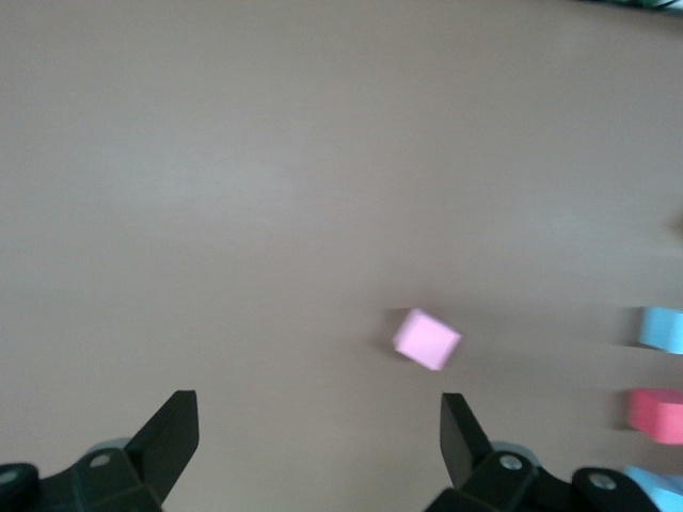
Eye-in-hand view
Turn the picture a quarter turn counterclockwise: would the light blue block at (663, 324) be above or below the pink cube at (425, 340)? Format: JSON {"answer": "above"}
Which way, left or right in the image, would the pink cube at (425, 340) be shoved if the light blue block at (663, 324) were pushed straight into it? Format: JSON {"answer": "left"}
